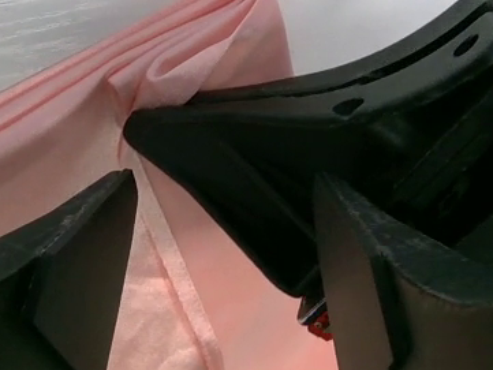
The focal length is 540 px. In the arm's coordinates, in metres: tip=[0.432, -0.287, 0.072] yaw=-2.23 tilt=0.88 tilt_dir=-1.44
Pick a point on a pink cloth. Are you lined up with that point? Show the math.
Pink cloth: at (215, 363)
Going straight down, the gripper lands at: (158, 148)
Error right in the picture ≈ 0.037 m
Error up in the picture ≈ -0.127 m
Picture right, in the arm's axes = (cos(yaw), sin(yaw)) = (cos(-2.23), sin(-2.23)) = (-0.612, -0.790)
Picture up, in the arm's axes = (-sin(yaw), cos(yaw)) = (0.790, -0.612)
Move = error right * picture right + error up * picture up = 0.037 * (-0.612, -0.790) + (-0.127) * (0.790, -0.612) = (-0.123, 0.048) m
Target = tip + move = (0.432, -0.287) + (-0.123, 0.048) = (0.309, -0.239) m
Distance to move = sqrt((-0.123)^2 + 0.048^2) = 0.132 m
Lined up (within 0.02 m)? 0.132 >= 0.02, so no
